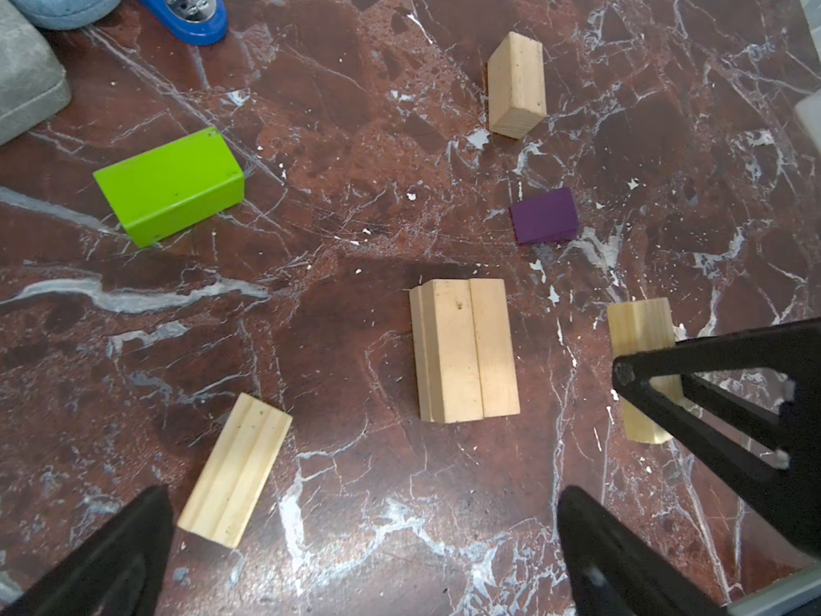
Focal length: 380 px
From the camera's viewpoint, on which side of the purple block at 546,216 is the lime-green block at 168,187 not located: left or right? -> right
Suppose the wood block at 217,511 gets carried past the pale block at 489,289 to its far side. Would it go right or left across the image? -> right
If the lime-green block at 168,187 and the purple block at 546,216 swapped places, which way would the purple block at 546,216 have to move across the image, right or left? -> left
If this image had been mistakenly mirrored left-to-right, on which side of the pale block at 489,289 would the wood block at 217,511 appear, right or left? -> right
